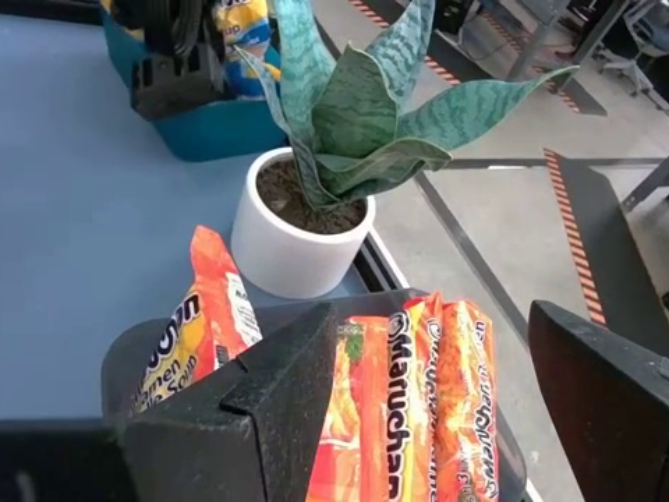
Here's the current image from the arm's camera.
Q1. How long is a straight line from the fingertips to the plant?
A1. 182 millimetres

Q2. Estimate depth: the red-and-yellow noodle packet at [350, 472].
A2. 179 millimetres

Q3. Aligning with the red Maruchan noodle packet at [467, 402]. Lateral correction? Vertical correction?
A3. right 22 millimetres and down 99 millimetres

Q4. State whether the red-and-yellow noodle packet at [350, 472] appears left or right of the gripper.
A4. left

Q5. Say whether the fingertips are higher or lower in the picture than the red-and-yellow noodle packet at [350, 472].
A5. higher

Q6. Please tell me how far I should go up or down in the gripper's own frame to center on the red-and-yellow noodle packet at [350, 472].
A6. down 90 millimetres

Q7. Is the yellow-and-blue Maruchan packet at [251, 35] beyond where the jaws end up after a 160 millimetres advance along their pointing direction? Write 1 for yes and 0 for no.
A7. 1

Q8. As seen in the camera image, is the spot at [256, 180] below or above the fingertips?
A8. above

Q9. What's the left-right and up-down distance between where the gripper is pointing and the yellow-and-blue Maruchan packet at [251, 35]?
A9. left 140 millimetres and up 90 millimetres

